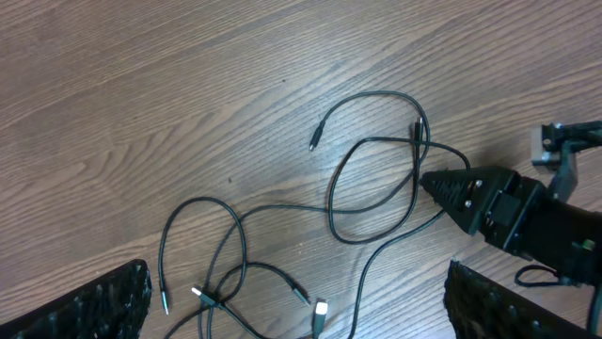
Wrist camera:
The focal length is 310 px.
Q: Calculate the distance from the surface at (336, 22) to the surface at (126, 223).
A: 38.4 cm.
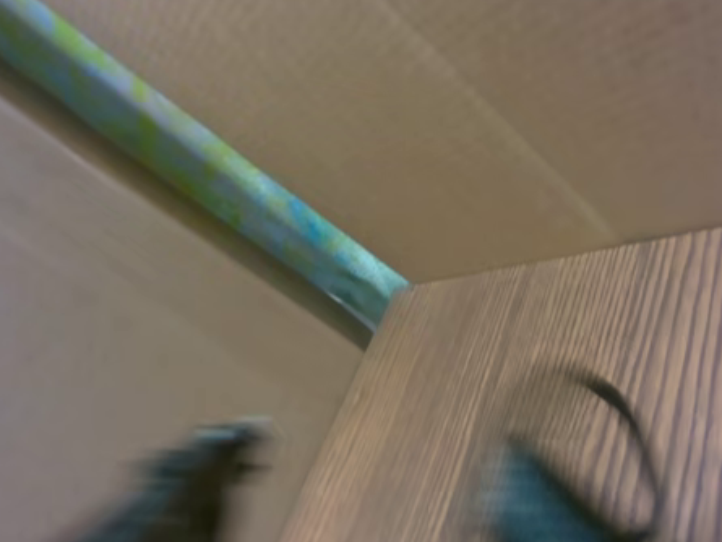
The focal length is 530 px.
Q: Calculate the distance from the surface at (34, 161) to the surface at (210, 464).
A: 37.4 cm.
